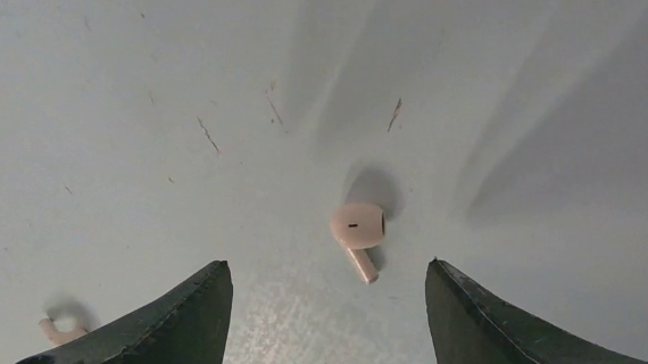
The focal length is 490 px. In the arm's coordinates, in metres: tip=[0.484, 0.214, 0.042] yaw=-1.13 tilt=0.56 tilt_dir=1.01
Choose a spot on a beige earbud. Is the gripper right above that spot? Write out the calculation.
Beige earbud: at (357, 224)
Spot straight below the gripper: (349, 237)
Error right in the image ≈ 0.003 m
Error up in the image ≈ 0.005 m
Image right, in the arm's axes = (cos(yaw), sin(yaw)) = (cos(-1.13), sin(-1.13)) = (0.427, -0.904)
Image up, in the arm's axes = (-sin(yaw), cos(yaw)) = (0.904, 0.427)
Move = error right · image right + error up · image up = 0.003 · (0.427, -0.904) + 0.005 · (0.904, 0.427) = (0.006, -0.001) m
Goal = tip + move = (0.484, 0.214) + (0.006, -0.001) = (0.490, 0.213) m
Distance to move = √(0.006² + (-0.001)²) = 0.006 m
Lined up (within 0.02 m)? 0.006 < 0.02, so yes
